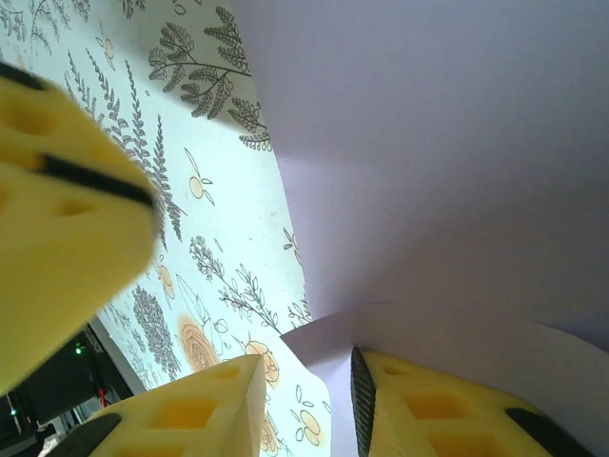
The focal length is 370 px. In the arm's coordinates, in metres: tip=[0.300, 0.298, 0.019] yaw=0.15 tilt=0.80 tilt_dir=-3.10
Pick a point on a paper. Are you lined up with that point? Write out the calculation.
Paper: at (540, 364)
Spot straight below the gripper: (327, 359)
Gap right in the picture ≈ 0.045 m
Gap up in the picture ≈ 0.024 m
Picture right, in the arm's axes = (cos(yaw), sin(yaw)) = (cos(0.15), sin(0.15)) = (0.989, 0.149)
Picture up, in the arm's axes = (-sin(yaw), cos(yaw)) = (-0.149, 0.989)
Move = gap right × picture right + gap up × picture up = 0.045 × (0.989, 0.149) + 0.024 × (-0.149, 0.989) = (0.041, 0.030) m
New position = tip + move = (0.300, 0.298) + (0.041, 0.030) = (0.341, 0.328) m
Length of the move = √(0.041² + 0.030²) = 0.051 m
Lined up (within 0.02 m)? 0.051 ≥ 0.02, so no
